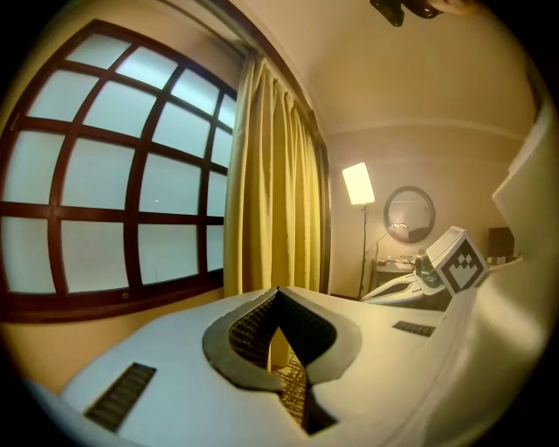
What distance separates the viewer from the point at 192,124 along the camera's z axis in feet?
1.490

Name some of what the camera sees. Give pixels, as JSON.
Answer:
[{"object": "round mirror", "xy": [409, 215]}]

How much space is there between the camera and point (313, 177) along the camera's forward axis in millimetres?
1258

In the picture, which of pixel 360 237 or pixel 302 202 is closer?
pixel 302 202

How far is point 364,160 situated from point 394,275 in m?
1.736

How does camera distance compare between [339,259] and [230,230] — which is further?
[339,259]

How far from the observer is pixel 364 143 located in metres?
1.749

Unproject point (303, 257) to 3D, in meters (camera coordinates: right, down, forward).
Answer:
(0.219, 0.319, 1.077)

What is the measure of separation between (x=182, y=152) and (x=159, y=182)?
160mm

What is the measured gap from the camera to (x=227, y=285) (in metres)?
0.502

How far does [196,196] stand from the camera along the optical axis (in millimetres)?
505

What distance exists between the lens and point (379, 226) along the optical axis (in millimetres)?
1611

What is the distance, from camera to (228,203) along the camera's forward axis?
493 mm

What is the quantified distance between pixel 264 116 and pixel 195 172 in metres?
0.498

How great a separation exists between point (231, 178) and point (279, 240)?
0.449 metres

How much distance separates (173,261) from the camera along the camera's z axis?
417 mm

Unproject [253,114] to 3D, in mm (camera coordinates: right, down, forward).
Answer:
(-123, -548, 572)
